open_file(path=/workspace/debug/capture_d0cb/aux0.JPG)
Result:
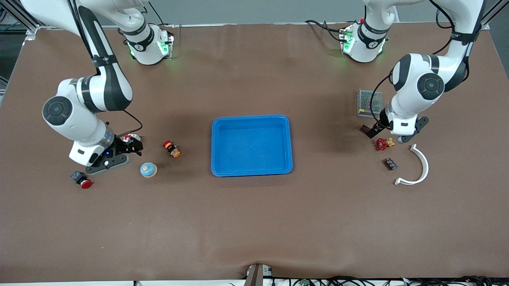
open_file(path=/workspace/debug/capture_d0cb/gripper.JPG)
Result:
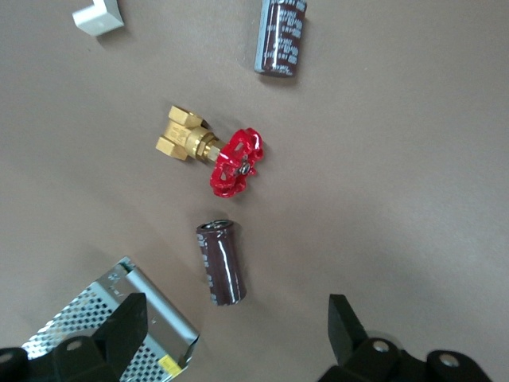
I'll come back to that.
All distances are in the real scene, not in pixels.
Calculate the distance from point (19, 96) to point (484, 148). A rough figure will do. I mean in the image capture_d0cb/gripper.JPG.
It comes to 365 mm.

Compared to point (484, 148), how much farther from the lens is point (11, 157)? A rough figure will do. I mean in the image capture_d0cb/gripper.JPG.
Point (11, 157) is farther by 35 mm.

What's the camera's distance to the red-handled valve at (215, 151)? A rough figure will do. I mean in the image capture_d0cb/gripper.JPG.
Maybe 215 mm.

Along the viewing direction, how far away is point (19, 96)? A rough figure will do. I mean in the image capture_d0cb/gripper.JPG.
Approximately 249 mm.

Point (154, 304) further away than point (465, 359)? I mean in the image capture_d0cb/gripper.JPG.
yes

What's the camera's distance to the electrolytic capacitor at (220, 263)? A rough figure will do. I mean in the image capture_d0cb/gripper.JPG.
231 mm or so.

